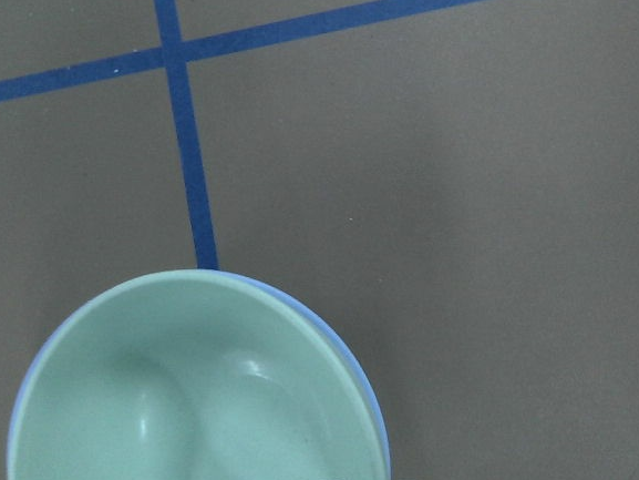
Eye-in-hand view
What is the depth value of the point at [615, 387] in inches? 8.5 in
How much distance separates the camera from the point at [446, 122] in inches? 8.8 in
Please tell me the depth of the point at [58, 157] as seen from the camera. (in inches) 9.5 in
What is the Euclidean distance between the point at [227, 190] and the point at [40, 221] in inches? 3.6 in
